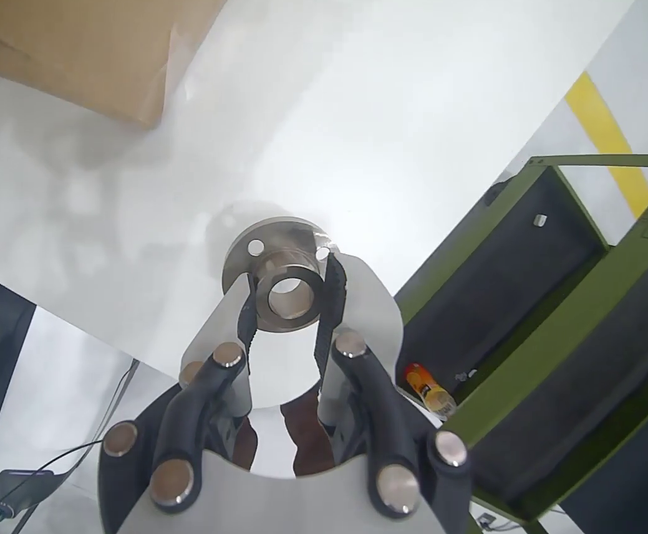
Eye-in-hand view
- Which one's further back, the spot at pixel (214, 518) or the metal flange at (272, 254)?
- the metal flange at (272, 254)
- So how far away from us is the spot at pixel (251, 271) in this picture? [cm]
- 12.5 cm
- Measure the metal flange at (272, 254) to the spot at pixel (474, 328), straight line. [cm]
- 90.2 cm
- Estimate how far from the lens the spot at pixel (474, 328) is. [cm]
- 88.6 cm
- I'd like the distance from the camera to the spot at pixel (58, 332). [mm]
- 406 mm
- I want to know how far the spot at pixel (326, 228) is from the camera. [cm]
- 17.4 cm
